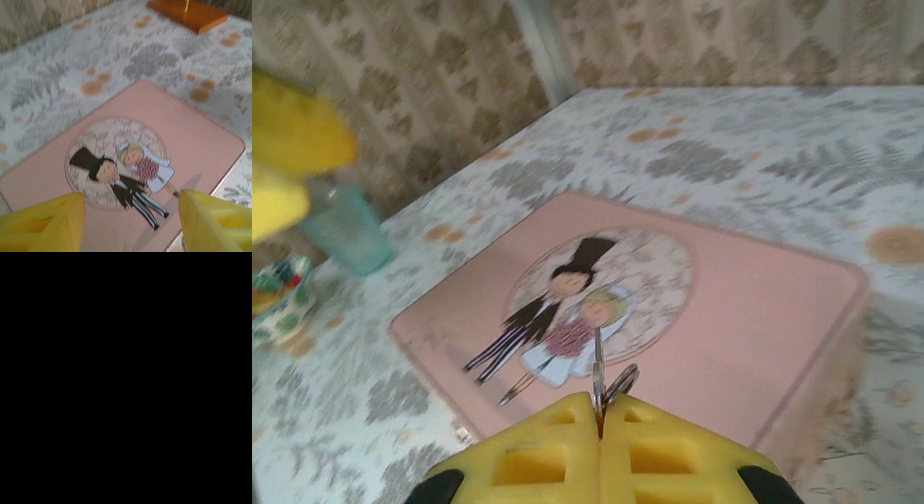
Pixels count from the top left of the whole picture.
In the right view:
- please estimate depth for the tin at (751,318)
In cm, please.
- 20.6 cm
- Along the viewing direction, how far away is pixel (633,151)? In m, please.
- 0.585 m
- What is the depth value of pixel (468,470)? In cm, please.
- 6.5 cm
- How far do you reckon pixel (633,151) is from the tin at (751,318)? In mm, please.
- 413 mm
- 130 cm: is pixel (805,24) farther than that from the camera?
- no
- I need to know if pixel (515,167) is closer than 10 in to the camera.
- no
